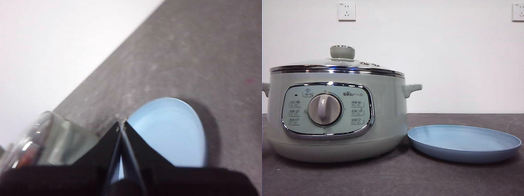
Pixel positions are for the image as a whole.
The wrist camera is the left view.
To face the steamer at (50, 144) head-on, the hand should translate 0.112 m left and 0.129 m down.
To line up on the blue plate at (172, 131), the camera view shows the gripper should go down.
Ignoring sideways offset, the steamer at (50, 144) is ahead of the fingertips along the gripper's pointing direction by 0.153 m.
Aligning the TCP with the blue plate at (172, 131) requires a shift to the right.
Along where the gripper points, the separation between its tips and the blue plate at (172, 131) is 0.152 m.
